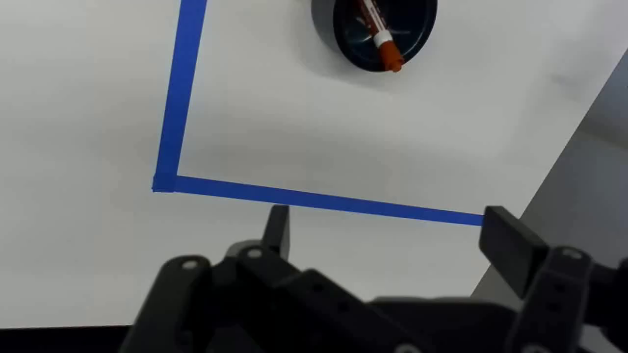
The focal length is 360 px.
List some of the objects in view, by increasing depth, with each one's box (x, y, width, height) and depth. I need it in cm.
- orange marker: [358, 0, 47, 72], 33.4 cm
- blue tape: [153, 0, 54, 192], 40.8 cm
- blue tape: [175, 176, 307, 50], 45.3 cm

